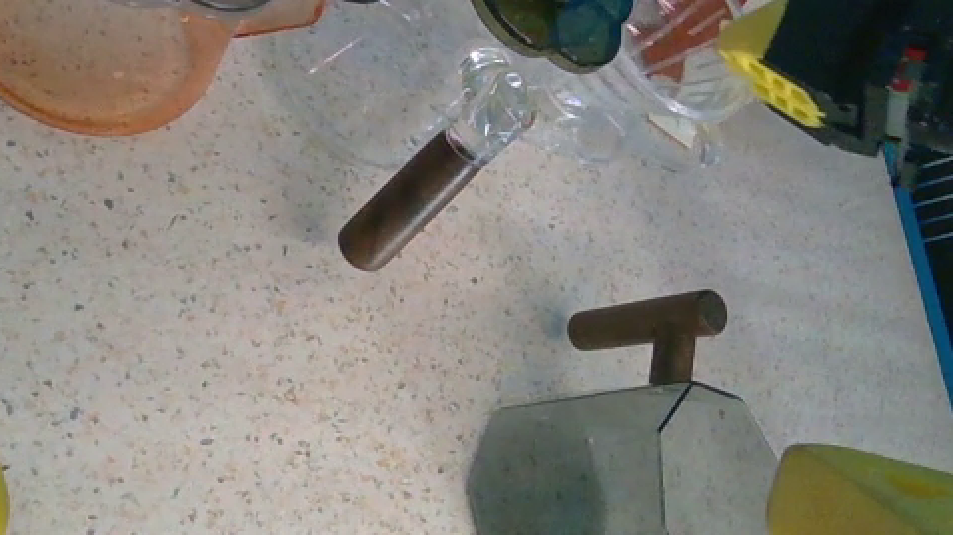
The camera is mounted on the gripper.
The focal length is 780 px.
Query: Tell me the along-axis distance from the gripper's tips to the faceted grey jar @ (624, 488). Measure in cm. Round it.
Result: 13 cm.
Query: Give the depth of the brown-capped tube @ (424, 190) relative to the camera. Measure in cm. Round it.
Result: 28 cm.
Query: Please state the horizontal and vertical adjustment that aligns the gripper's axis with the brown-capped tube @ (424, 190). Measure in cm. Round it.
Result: Right 1 cm / down 5 cm.
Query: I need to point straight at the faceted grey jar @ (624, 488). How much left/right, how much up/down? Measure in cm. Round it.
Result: Right 9 cm / down 15 cm.
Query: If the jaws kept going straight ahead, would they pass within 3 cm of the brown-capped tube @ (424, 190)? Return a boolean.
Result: False
